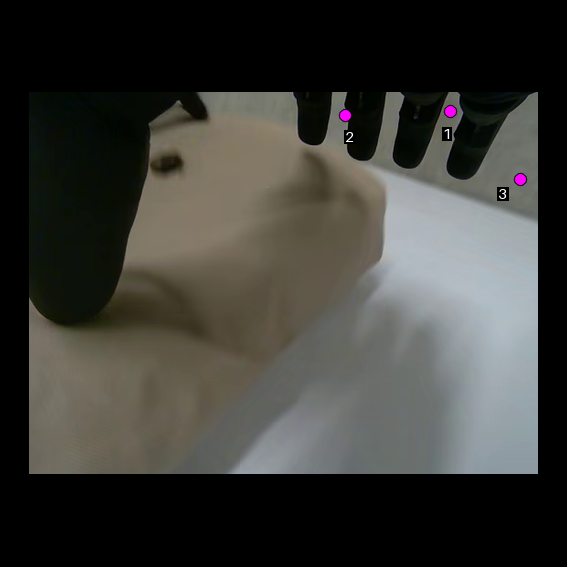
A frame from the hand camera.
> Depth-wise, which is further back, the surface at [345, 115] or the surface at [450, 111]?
The surface at [345, 115].
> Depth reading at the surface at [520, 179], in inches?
Approx. 19.3 inches.
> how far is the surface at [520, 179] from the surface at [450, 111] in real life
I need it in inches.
Approx. 5.7 inches.
